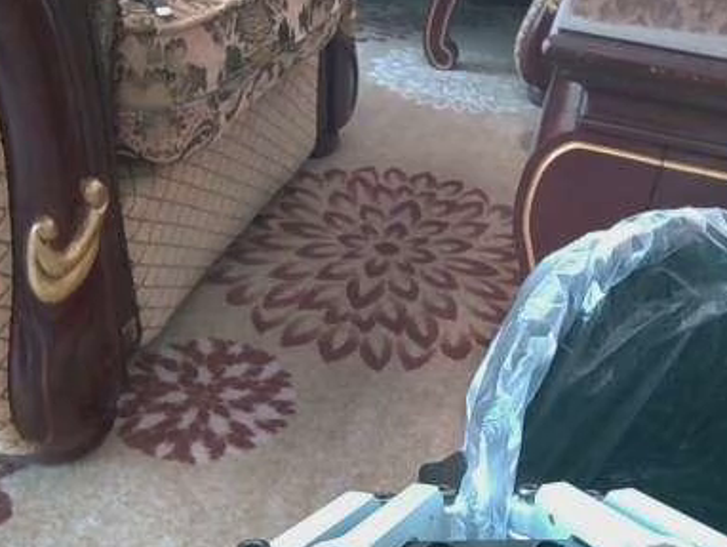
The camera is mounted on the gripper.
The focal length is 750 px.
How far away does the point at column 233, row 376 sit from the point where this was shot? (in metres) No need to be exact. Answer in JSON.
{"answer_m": 0.97}
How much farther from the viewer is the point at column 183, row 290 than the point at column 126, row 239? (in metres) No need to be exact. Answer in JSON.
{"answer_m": 0.17}
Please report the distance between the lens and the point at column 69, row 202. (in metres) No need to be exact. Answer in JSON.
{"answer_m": 0.69}
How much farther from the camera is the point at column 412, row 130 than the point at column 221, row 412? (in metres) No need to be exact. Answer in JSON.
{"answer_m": 0.71}
